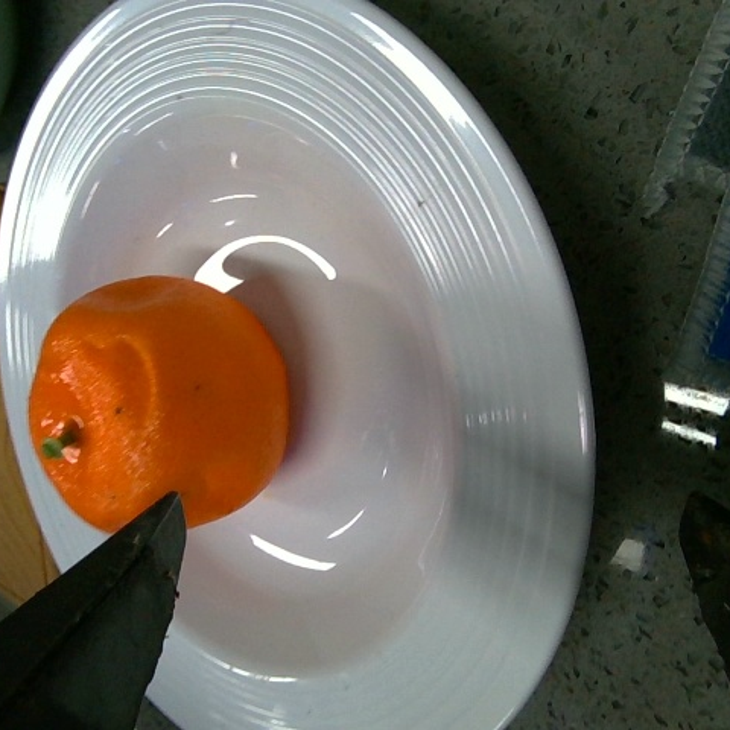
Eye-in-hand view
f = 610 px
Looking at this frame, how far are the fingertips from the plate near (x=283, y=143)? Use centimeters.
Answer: 10.1 centimeters.
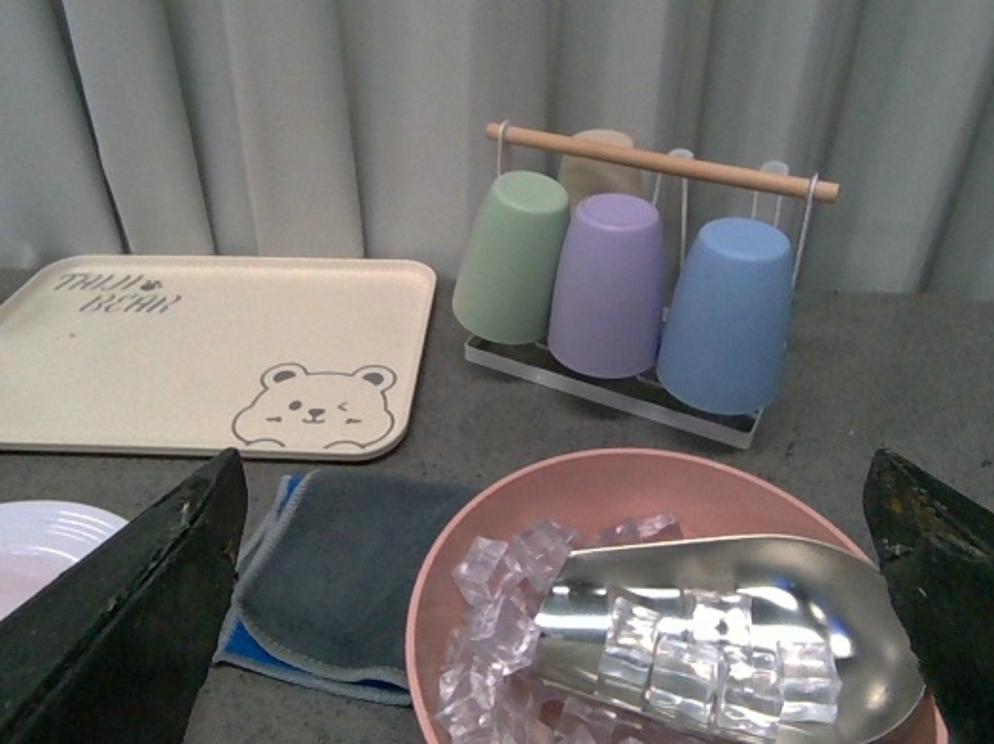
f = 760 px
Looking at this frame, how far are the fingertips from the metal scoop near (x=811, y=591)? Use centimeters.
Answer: 25.6 centimeters.
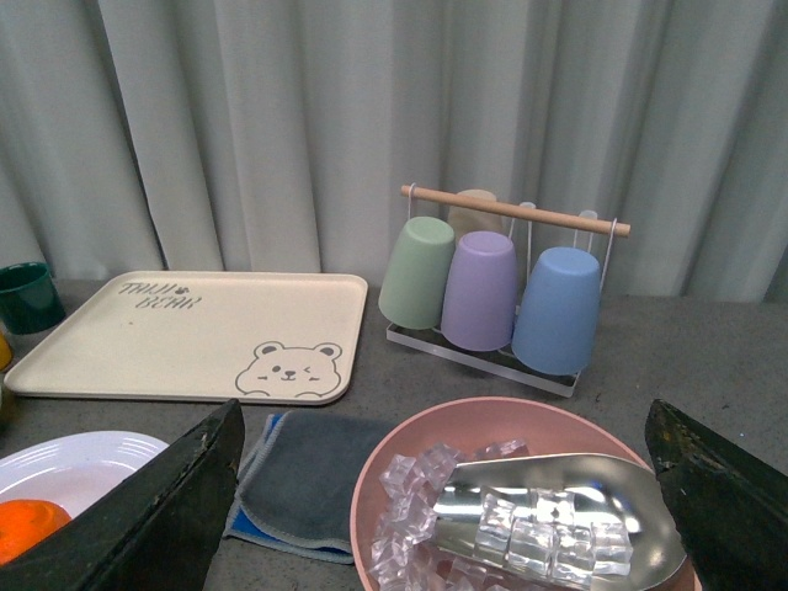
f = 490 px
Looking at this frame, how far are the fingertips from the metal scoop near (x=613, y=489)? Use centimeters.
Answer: 25.7 centimeters.
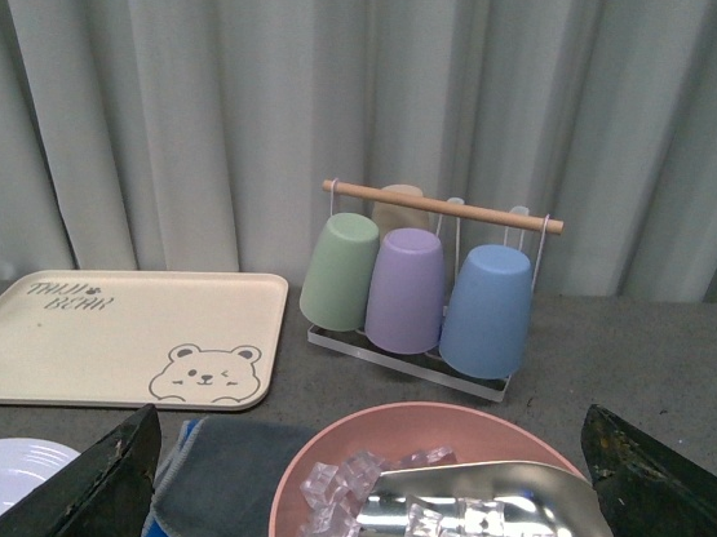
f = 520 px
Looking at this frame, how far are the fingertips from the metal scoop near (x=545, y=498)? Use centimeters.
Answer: 25.6 centimeters.
